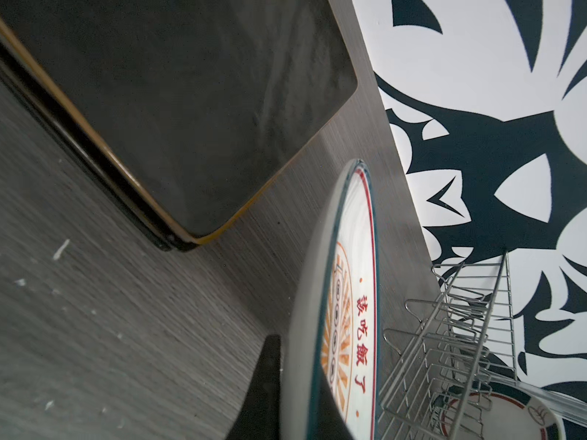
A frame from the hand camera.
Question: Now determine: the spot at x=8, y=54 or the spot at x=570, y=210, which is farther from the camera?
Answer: spot at x=570, y=210

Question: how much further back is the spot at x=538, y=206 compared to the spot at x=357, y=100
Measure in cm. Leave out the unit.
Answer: 8.2

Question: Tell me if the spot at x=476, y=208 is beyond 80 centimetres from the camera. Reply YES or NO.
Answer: NO

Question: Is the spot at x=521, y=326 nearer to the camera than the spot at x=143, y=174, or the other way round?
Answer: spot at x=143, y=174

